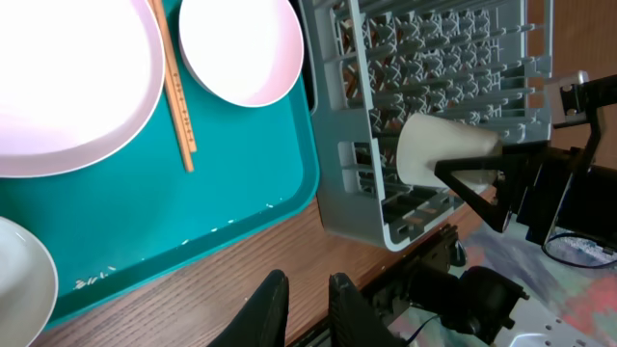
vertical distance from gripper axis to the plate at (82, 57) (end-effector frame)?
2 in up.
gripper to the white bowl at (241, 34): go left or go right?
left
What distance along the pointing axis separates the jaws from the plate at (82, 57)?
The plate at (82, 57): 7 in.
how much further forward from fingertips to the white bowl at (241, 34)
Around 11 in to go.
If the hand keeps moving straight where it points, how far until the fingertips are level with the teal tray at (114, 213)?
About 6 in.
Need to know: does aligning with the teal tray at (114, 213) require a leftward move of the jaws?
Yep.
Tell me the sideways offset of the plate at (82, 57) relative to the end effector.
7 in to the left, more or less.
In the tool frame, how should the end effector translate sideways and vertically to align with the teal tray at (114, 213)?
It's 7 in to the left and 3 in down in the gripper's frame.
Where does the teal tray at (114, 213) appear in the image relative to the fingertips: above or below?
In the image, the teal tray at (114, 213) is above the fingertips.
